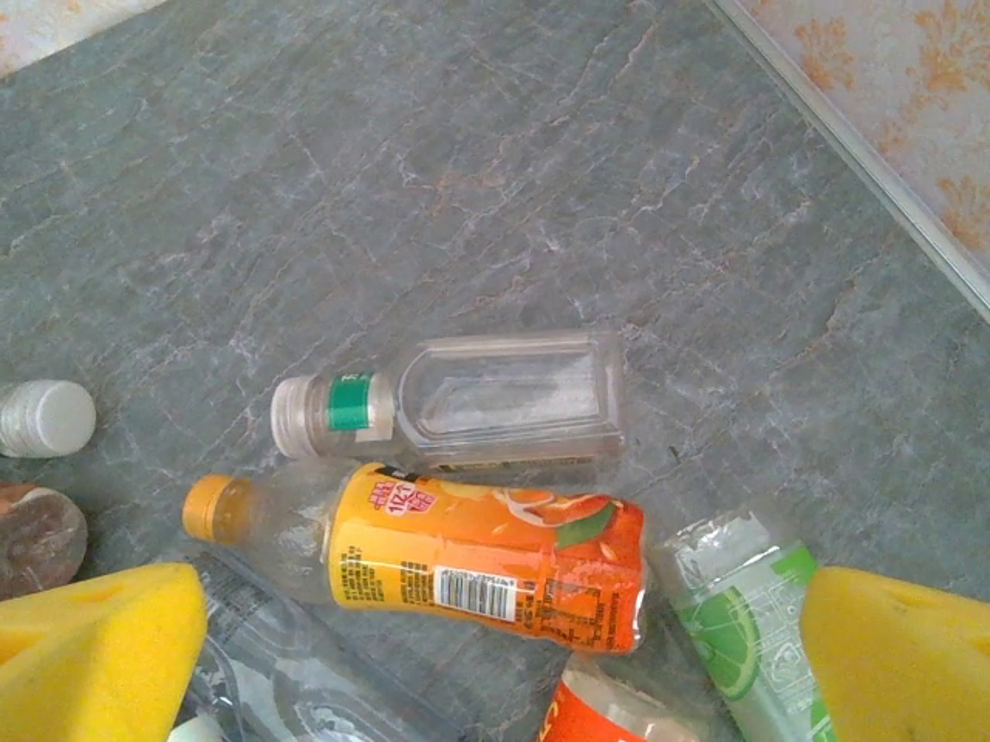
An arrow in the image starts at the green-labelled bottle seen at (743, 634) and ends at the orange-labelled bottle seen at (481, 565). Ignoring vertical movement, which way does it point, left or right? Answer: left
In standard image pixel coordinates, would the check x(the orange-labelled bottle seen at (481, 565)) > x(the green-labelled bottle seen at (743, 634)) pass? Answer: no
